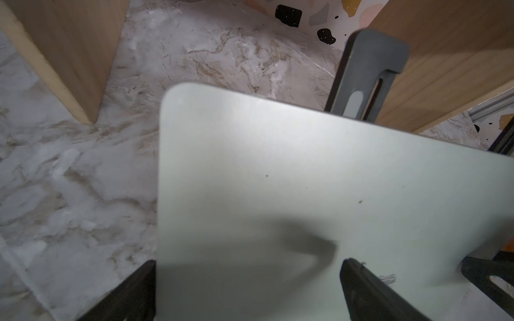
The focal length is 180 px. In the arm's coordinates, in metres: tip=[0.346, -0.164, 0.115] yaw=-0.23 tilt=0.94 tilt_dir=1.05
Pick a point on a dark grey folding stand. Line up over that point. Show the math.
Dark grey folding stand: at (367, 72)
Going straight down, the gripper lands at: (216, 261)
Gap right in the image ≈ 0.030 m
Gap up in the image ≈ 0.078 m
Image right, in the arm's axes = (cos(yaw), sin(yaw)) = (cos(-0.23), sin(-0.23)) = (0.974, -0.228)
Image up, in the arm's axes = (-sin(yaw), cos(yaw)) = (0.228, 0.974)
Move = gap right × image right + gap up × image up = 0.030 × (0.974, -0.228) + 0.078 × (0.228, 0.974) = (0.047, 0.069) m
Target = tip + move = (0.346, -0.164) + (0.047, 0.069) = (0.393, -0.095) m
Length of the move = √(0.047² + 0.069²) = 0.083 m
Lined up already (within 0.02 m)? 0.083 ≥ 0.02, so no
